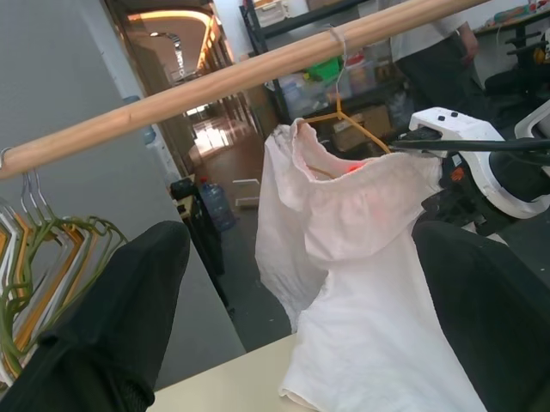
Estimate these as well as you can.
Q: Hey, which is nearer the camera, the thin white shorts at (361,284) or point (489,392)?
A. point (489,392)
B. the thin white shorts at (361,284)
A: A
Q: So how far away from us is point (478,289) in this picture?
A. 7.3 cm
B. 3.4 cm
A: A
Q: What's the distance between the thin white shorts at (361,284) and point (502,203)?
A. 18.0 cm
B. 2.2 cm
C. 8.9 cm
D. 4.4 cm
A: A
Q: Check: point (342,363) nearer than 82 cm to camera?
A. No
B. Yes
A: B
